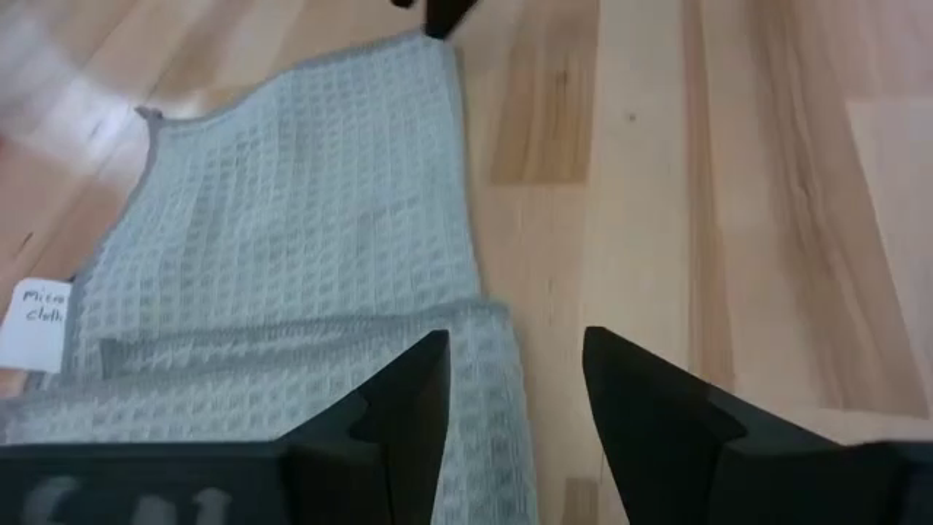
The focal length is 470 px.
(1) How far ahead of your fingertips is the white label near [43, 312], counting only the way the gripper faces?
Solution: Approx. 7.7 centimetres.
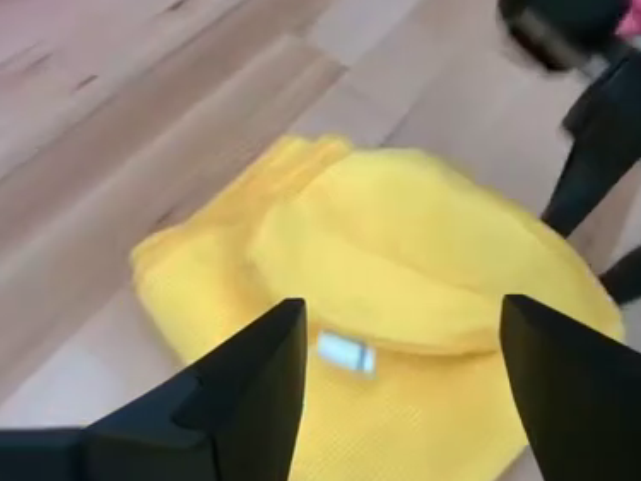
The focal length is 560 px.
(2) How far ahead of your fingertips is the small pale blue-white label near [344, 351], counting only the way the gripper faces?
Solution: Approx. 7.8 centimetres.
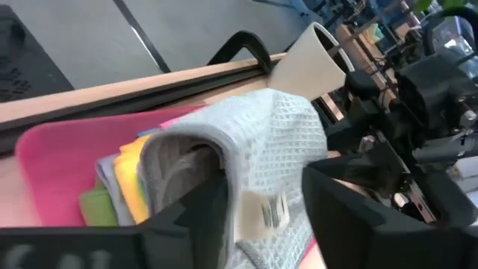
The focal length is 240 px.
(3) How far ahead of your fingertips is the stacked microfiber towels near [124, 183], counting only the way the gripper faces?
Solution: Approx. 7.1 centimetres.
